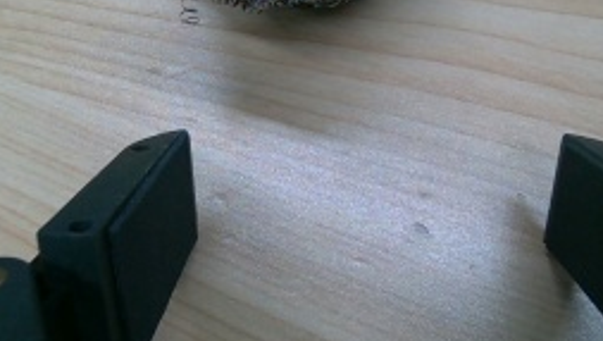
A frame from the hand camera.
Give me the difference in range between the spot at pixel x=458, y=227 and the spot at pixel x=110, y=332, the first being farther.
around 4.0 centimetres
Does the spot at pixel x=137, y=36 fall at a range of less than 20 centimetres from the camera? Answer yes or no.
yes
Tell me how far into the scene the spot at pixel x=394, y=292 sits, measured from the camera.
around 10.1 centimetres
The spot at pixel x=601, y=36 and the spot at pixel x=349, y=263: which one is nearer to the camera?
the spot at pixel x=349, y=263
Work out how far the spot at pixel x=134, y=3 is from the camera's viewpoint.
around 13.5 centimetres
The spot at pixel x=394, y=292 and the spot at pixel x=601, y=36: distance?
around 8.5 centimetres
